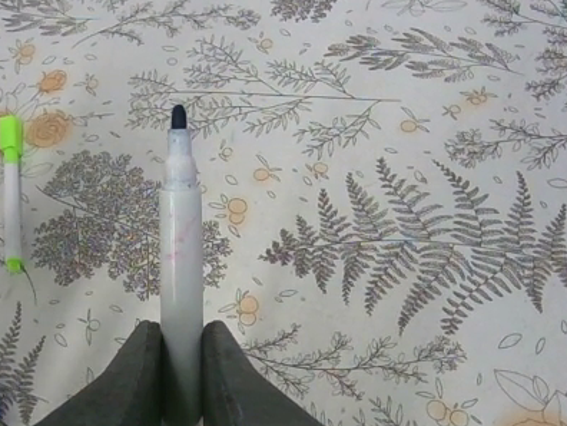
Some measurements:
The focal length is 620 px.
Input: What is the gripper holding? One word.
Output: Marker
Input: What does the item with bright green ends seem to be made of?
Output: It seems to be made of plastic.
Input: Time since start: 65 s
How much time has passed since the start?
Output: 65 seconds
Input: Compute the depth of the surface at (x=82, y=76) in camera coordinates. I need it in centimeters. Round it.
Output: 41 centimeters or so.
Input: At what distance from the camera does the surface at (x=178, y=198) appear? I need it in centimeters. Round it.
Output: Roughly 13 centimeters.
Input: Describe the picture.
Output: A gripper holds a white marker with a dark tip above a pale surface printed with ferns and other plants, with a green and white marker at the left edge.
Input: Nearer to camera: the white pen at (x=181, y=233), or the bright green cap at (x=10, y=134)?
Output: Should be the white pen.
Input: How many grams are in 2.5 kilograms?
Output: There are 2500 grams in 2.5 kilograms.
